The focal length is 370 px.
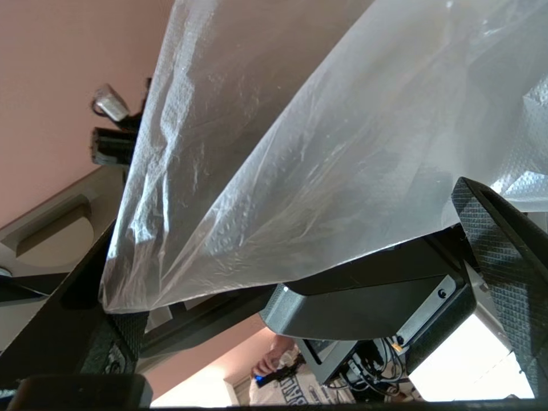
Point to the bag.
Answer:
(320, 142)

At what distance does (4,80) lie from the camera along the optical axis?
25.73 inches

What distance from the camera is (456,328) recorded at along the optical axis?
416 mm

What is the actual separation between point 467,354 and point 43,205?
0.856 meters

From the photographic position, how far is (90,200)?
0.886m

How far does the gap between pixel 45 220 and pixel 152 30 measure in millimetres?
499

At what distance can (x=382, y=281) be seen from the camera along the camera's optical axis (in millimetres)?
371

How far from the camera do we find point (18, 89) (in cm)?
67.0

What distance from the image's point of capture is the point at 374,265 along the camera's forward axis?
38.7 centimetres

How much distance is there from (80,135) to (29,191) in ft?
0.557

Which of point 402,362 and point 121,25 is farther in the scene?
point 121,25

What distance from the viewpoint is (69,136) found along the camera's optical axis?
76.2 centimetres

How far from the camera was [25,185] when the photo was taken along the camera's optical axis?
30.90 inches

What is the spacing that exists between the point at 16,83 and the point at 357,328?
701 millimetres

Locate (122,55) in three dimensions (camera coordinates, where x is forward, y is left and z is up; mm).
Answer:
(710, 289, 287)

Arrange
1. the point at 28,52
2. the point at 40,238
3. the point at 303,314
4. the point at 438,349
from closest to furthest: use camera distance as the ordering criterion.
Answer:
the point at 303,314, the point at 438,349, the point at 28,52, the point at 40,238

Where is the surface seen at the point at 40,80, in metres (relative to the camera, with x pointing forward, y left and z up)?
(0.677, 0.422, 0.225)

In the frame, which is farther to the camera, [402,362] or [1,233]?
[1,233]
